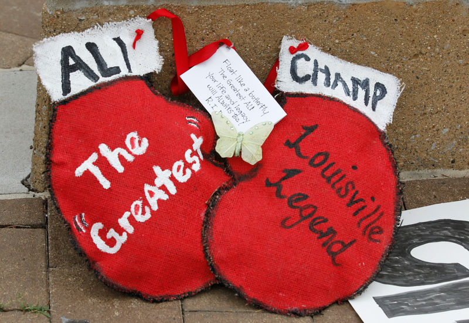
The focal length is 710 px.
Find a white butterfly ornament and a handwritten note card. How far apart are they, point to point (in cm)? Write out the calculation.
White butterfly ornament: at (240, 139), depth ≈ 96.2 cm
Handwritten note card: at (232, 89), depth ≈ 100.7 cm
Difference in the image plane ≈ 7.3 cm
Depth difference = 100.7 - 96.2 = 4.5 cm
Distance = √(difference in the image plane² + depth difference²) = √(7.3² + 4.5²) = 8.6 cm
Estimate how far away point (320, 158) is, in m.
0.965
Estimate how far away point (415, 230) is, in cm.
107.3
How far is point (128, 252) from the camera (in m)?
0.919
